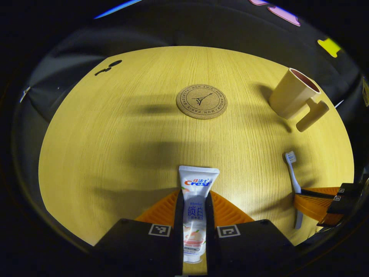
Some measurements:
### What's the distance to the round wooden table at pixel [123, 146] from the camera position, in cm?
About 16.7 cm.

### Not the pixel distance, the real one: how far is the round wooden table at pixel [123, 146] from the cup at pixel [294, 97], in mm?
They're about 292 mm apart.

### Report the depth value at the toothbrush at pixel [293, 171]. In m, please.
I'd estimate 0.142 m.

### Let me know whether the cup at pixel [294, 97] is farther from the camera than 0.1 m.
Yes

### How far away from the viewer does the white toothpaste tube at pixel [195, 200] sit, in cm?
About 11.9 cm from the camera.

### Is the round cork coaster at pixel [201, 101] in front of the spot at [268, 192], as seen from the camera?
No

